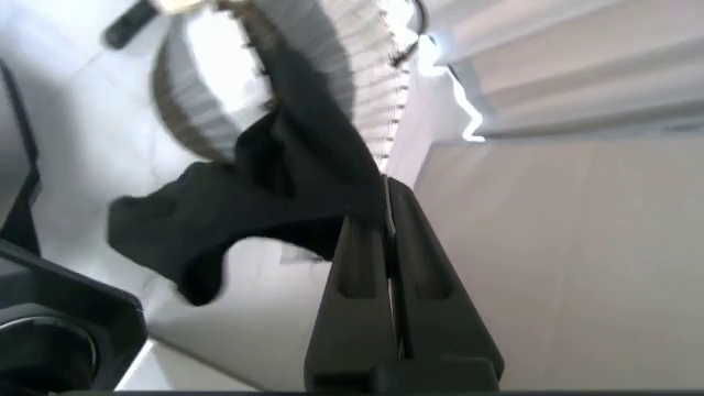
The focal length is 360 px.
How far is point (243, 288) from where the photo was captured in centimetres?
92.5

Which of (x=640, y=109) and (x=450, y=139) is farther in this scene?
(x=450, y=139)

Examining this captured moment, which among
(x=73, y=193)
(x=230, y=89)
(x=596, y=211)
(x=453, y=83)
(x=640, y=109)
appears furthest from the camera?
(x=453, y=83)

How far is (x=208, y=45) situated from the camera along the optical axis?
503mm

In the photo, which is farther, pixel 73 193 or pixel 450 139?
pixel 450 139

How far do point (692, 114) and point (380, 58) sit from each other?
0.90 metres

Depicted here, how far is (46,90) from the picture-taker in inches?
27.22

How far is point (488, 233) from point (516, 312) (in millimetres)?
254

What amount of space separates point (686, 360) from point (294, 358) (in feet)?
2.86

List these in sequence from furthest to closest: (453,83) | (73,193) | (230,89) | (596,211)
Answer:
(453,83), (596,211), (73,193), (230,89)

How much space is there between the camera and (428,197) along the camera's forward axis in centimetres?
129.1

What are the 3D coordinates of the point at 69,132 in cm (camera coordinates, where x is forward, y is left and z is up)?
(71.3, 56.9, 13.2)

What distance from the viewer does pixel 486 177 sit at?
3.934 feet

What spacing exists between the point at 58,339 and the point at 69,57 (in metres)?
0.67

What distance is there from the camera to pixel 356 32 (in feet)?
2.30

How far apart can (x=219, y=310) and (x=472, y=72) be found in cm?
114.0

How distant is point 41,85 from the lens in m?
0.69

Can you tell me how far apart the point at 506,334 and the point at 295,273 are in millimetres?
575

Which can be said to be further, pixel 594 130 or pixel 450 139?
pixel 450 139

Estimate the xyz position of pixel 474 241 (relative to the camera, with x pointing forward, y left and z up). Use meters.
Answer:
(1.078, -0.380, -0.134)

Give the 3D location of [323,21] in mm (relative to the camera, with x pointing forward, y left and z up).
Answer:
(737, 53, 366)

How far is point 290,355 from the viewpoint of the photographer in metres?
1.00

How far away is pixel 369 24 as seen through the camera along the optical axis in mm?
668
